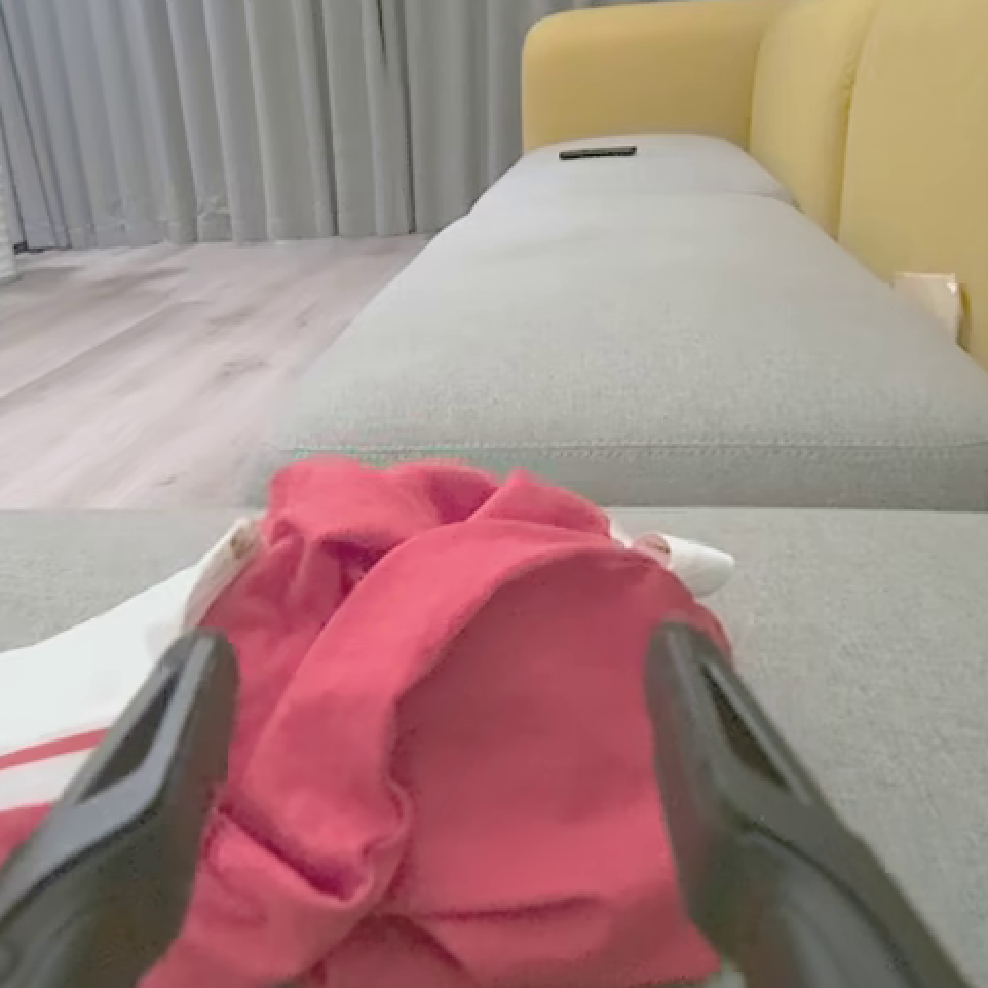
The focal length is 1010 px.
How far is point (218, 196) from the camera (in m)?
3.921
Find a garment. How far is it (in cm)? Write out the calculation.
Location: (438, 851)
Edges: (253, 526), (277, 984)
Size in pixels = sqrt((277 - 253)^2 + (984 - 526)^2) = 459 px
Real size: about 9.8 cm
Depth = focal length * real size / size in pixels = 1010 * 9.8 / 459 = 21.6 cm
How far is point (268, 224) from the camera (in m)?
3.927
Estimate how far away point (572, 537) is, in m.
0.229
